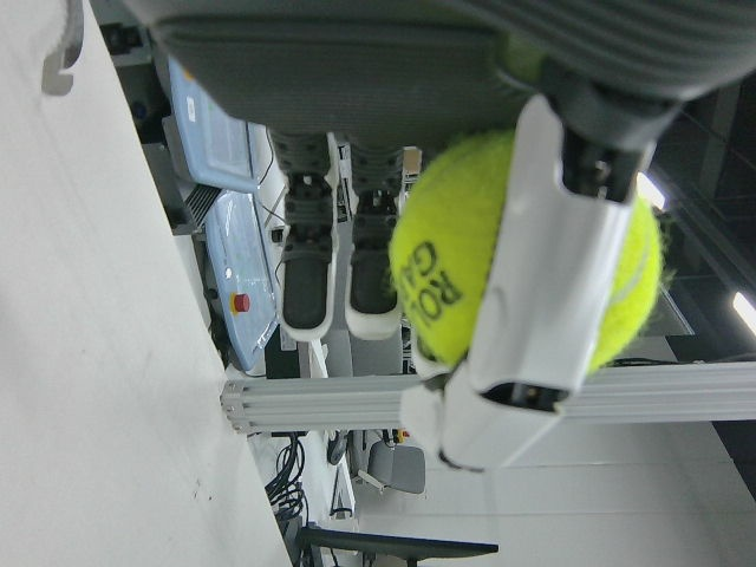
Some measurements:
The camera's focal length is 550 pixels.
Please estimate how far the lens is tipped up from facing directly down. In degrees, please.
82
